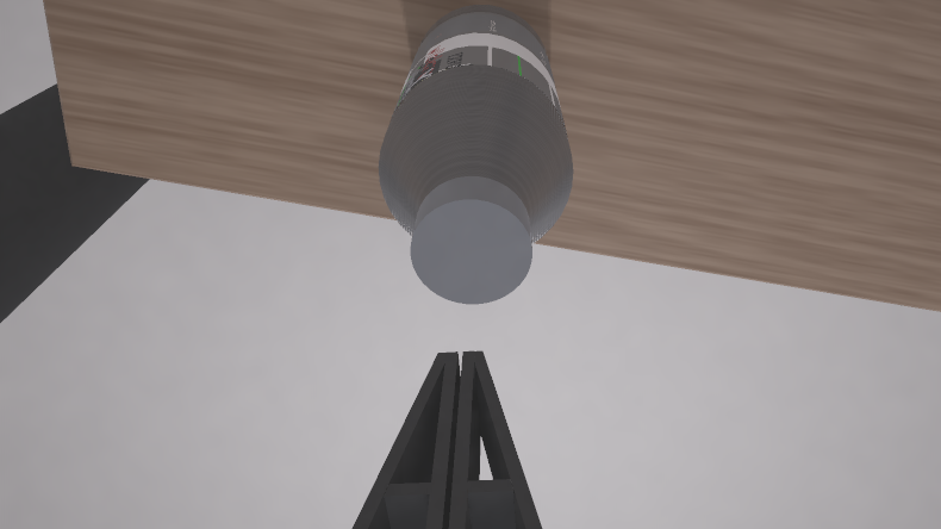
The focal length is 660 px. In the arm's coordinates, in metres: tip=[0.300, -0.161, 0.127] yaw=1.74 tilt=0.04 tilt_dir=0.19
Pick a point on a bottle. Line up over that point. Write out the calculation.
Bottle: at (477, 154)
Where the gripper would land: (473, 235)
Offset right in the picture ≈ 0.001 m
Offset up in the picture ≈ 0.012 m
Picture right, in the arm's axes = (cos(yaw), sin(yaw)) = (cos(1.74), sin(1.74)) = (-0.168, 0.986)
Picture up, in the arm's axes = (-sin(yaw), cos(yaw)) = (-0.986, -0.168)
Move = offset right * picture right + offset up * picture up = 0.001 * (-0.168, 0.986) + 0.012 * (-0.986, -0.168) = (-0.012, -0.001) m
New position = tip + move = (0.300, -0.161) + (-0.012, -0.001) = (0.288, -0.162) m
Length of the move = sqrt((-0.012)^2 + (-0.001)^2) = 0.012 m
Lined up before the move (within 0.02 m)? 0.012 < 0.02, so yes
